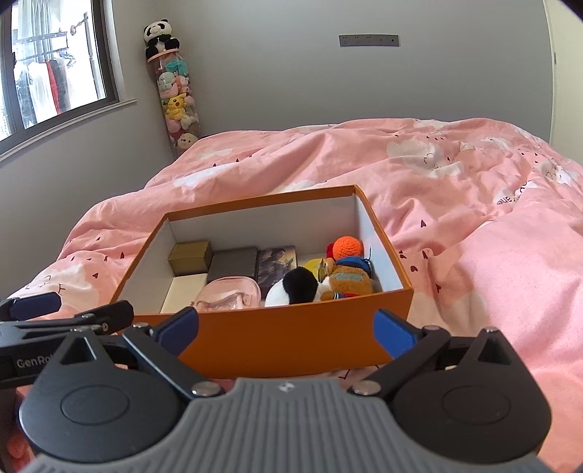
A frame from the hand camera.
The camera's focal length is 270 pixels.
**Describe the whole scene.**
A bedroom with grey walls has a bed covered in rumpled pink patterned bedding, with an open orange and white box of toys and other items on it. A window is on the left, and a column of plush toys hangs in the corner. Black gripper parts fill the bottom of the view.

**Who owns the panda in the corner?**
Can't tell from the photo.

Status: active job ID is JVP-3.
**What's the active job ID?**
The active job ID is JVP-3.

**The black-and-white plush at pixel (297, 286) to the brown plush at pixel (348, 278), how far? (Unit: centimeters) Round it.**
I'd say 7 cm.

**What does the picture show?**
An open box holding soft toys and other items sits on a bed with pink bedding, in front of a black gripper.

